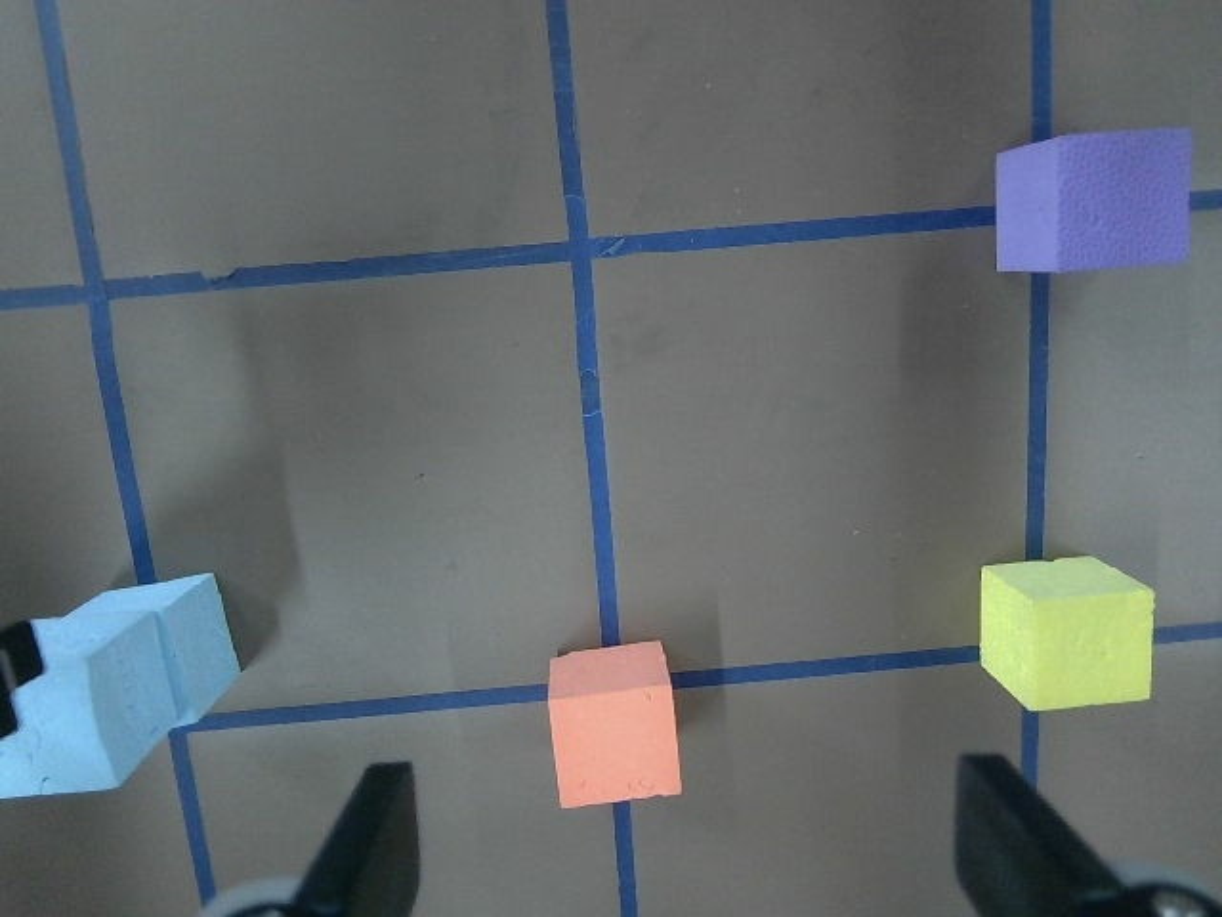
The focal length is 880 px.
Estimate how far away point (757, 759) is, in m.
0.508
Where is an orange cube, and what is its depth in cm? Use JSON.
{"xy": [608, 696], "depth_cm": 43.4}
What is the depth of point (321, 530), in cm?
47.4
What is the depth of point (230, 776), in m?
0.500
